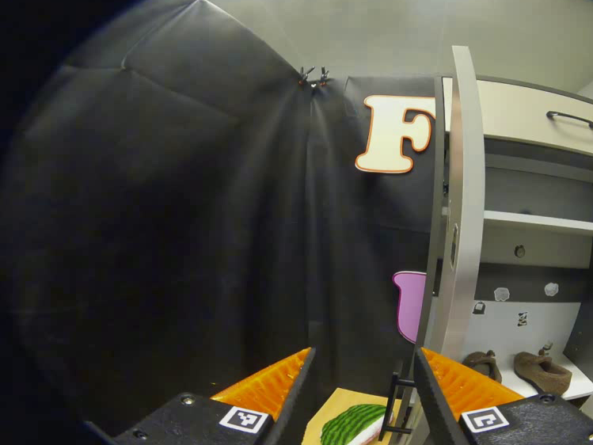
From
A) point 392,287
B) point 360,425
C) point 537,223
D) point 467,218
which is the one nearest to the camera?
point 467,218

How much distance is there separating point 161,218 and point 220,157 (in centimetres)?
18.6

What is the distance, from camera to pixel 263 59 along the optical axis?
557mm

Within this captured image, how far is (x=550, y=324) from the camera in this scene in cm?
37.1

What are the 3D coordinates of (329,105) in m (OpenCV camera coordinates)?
(0.090, -0.469, 0.808)

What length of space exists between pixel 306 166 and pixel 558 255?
819 mm

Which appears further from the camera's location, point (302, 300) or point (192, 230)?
point (302, 300)

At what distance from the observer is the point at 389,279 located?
67.6 centimetres

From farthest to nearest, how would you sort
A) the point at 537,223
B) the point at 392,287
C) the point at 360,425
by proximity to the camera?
1. the point at 392,287
2. the point at 360,425
3. the point at 537,223

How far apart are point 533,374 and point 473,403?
549 millimetres

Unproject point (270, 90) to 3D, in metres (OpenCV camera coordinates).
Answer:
(-0.097, -0.405, 0.611)

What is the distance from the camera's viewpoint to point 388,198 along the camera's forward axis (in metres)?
0.681

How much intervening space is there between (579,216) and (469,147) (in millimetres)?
658

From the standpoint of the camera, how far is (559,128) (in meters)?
0.222

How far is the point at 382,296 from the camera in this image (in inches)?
26.97

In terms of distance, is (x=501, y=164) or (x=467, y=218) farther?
(x=501, y=164)

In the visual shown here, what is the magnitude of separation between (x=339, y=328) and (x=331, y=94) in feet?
3.026

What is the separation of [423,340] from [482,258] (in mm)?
331

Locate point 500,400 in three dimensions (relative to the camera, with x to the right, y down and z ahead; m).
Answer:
(0.074, 0.081, 0.051)

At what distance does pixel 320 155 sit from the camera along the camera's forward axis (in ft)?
2.619

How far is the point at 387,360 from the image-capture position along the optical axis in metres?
0.674

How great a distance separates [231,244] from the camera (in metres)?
0.511
